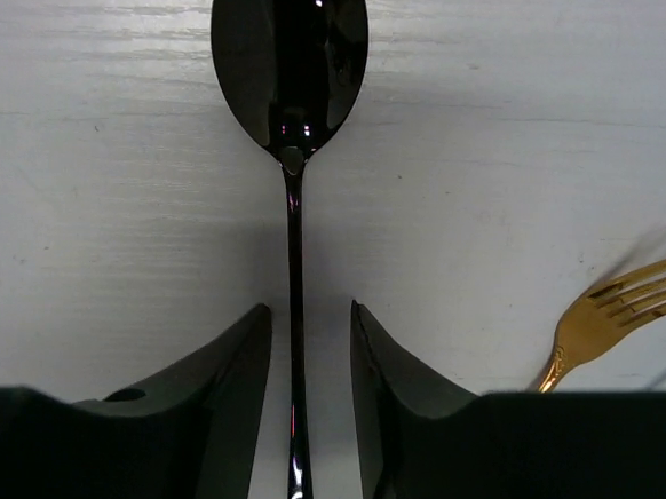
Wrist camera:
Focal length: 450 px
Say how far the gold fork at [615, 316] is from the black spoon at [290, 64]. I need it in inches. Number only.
5.7
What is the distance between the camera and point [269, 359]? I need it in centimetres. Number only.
14.6
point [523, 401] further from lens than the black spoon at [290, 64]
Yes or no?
No.
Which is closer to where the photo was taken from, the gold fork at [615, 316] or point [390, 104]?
point [390, 104]
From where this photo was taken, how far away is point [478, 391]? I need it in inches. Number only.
6.8
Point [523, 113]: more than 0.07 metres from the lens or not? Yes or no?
Yes.
